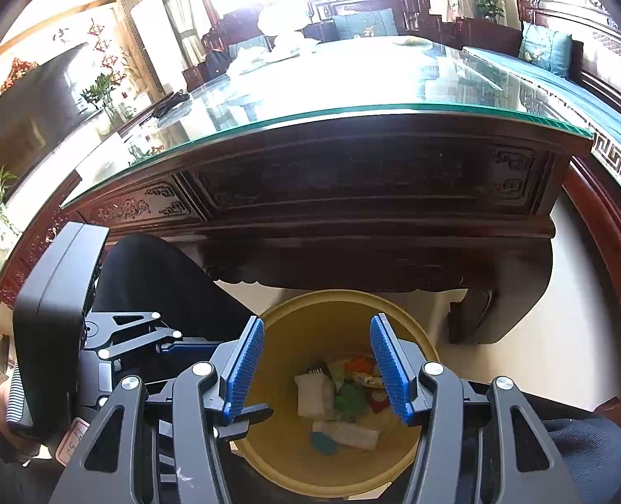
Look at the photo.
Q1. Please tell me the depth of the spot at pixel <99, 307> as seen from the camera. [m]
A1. 0.184

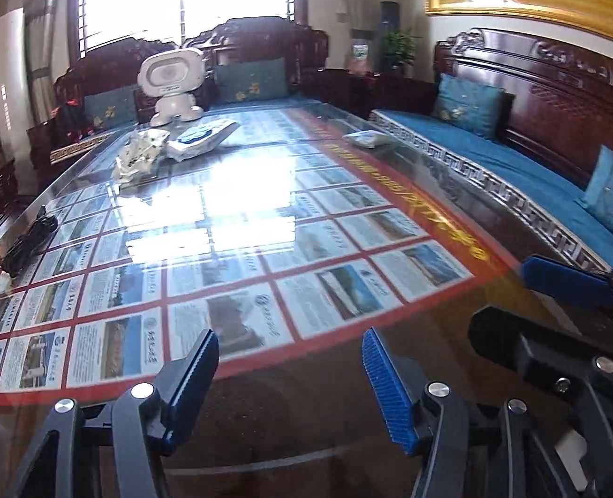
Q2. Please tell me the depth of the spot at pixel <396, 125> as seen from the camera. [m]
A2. 1.281

